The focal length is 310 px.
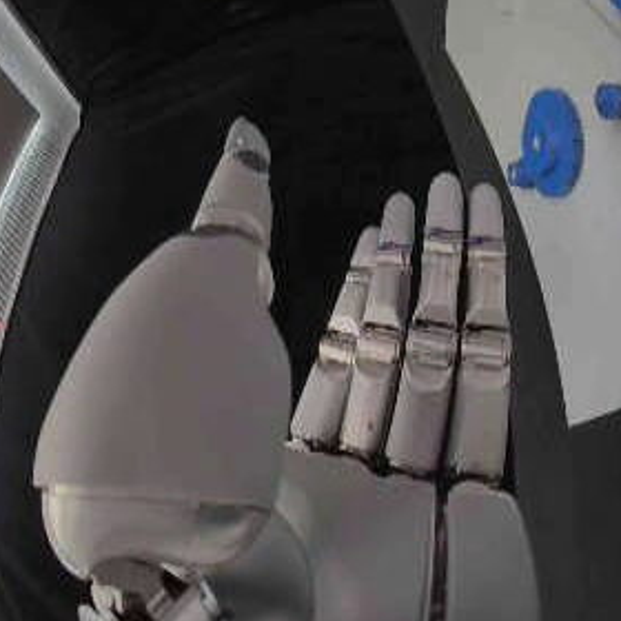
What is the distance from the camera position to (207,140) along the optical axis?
0.984 m

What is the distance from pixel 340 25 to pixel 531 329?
1220 millimetres

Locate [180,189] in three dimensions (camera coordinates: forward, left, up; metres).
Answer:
(0.945, 0.454, 0.339)

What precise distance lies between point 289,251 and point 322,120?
0.389 m

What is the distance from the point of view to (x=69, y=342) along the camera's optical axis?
867 millimetres

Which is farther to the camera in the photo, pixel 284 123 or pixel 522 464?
pixel 284 123

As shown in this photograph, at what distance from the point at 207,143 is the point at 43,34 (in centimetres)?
130.2

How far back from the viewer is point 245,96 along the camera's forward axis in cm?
100.9

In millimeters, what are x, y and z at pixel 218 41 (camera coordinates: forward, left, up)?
(1181, 432, 1069)

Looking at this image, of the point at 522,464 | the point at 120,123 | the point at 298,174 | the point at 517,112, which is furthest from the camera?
the point at 120,123

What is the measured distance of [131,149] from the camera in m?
1.092

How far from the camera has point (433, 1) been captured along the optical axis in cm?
28.1

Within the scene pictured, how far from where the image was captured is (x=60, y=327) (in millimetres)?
898

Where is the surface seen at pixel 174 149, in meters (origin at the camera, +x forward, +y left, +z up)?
(1.016, 0.530, 0.504)

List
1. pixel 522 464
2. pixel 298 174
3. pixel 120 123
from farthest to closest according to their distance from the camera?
pixel 120 123
pixel 298 174
pixel 522 464

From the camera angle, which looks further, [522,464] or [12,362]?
[12,362]

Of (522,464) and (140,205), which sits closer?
(522,464)

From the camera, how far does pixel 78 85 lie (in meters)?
1.249

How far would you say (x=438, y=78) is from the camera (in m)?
0.330

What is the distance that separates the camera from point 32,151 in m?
1.036

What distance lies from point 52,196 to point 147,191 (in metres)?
0.814

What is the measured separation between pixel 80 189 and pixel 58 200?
193mm

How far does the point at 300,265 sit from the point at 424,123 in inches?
20.56
